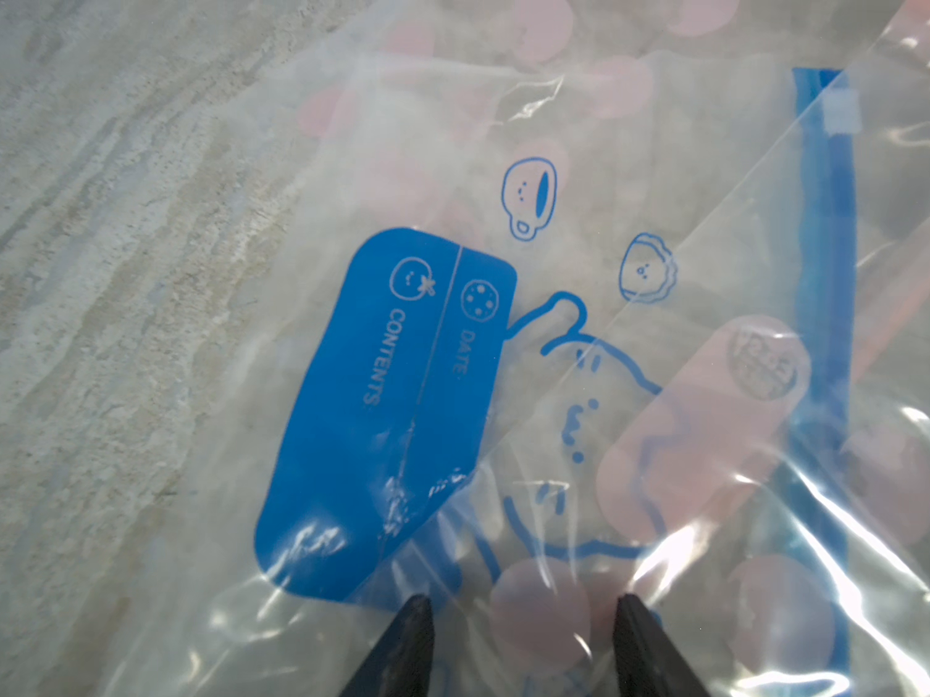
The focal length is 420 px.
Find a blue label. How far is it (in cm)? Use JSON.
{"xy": [384, 411], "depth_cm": 11.5}
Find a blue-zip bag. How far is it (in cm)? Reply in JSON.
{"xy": [517, 193], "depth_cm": 13.9}
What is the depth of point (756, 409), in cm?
11.1
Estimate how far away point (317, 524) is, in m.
0.107
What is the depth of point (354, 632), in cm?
10.1
